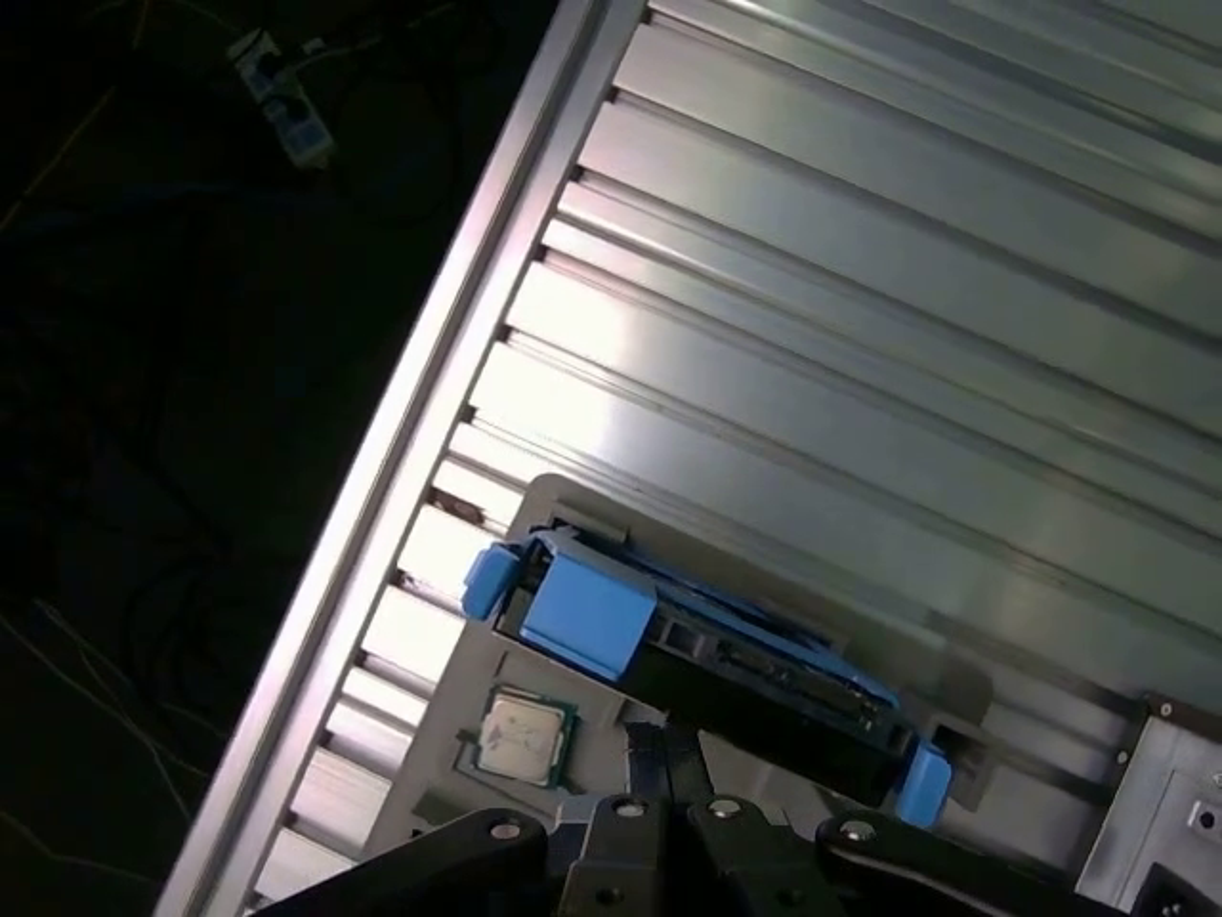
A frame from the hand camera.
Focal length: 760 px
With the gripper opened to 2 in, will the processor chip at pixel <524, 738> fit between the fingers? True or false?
true
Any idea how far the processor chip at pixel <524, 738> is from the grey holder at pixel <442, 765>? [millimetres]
40 mm
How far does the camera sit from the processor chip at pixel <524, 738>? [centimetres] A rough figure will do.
31 cm
